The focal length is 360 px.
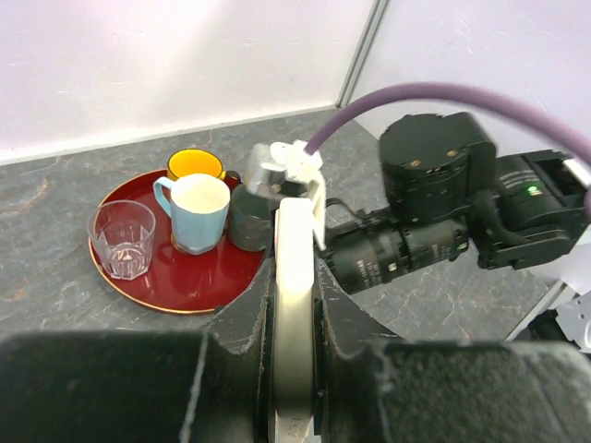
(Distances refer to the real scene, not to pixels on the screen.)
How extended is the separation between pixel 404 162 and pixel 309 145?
0.219 feet

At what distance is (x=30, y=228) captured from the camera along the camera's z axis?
53.5 centimetres

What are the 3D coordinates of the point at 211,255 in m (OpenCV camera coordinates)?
(-0.145, 0.052, 0.586)

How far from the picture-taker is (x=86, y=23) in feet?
1.84

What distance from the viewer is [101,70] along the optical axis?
2.034 feet

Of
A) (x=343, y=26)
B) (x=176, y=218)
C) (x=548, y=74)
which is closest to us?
(x=176, y=218)

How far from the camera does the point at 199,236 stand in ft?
1.74

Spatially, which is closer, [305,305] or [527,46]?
[305,305]

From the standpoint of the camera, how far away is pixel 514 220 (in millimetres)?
255

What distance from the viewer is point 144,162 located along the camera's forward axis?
0.69 m

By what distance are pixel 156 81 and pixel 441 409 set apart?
0.78 meters

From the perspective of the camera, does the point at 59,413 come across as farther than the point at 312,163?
No

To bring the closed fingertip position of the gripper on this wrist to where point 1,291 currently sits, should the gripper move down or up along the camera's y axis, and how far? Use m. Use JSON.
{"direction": "down", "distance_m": 0.070}

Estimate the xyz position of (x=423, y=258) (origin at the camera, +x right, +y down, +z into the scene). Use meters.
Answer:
(0.093, 0.027, 0.274)

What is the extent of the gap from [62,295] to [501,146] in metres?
0.86

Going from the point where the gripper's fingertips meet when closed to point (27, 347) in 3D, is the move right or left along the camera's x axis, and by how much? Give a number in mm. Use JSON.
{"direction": "left", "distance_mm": 24}

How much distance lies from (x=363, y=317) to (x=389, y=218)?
19.4cm

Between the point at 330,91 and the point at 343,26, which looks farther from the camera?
the point at 330,91

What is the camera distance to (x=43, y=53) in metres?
0.55

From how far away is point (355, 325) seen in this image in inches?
3.28

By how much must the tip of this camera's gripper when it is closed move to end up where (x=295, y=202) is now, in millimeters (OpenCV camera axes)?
(0, -26, -18)

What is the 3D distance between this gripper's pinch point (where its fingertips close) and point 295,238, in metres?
0.03

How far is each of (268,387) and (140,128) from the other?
0.77 meters

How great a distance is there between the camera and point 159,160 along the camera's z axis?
708 mm

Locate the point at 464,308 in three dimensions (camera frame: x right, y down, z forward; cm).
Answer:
(30.1, 15.7, 65.8)

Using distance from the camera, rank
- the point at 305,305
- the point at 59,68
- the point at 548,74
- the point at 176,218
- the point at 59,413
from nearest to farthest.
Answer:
1. the point at 59,413
2. the point at 305,305
3. the point at 176,218
4. the point at 59,68
5. the point at 548,74

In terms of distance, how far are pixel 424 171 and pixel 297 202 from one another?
0.12 metres
